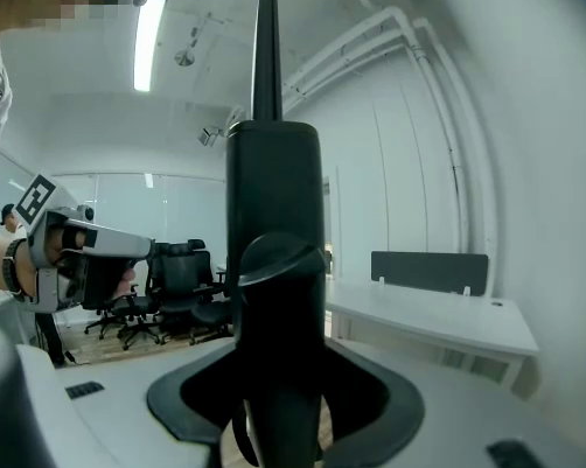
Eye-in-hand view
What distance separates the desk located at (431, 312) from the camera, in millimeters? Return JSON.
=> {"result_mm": 660}
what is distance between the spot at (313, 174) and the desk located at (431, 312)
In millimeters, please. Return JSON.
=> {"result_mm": 942}
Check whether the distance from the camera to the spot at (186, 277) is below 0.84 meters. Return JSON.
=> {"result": false}
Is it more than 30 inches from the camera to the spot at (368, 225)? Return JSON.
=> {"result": true}
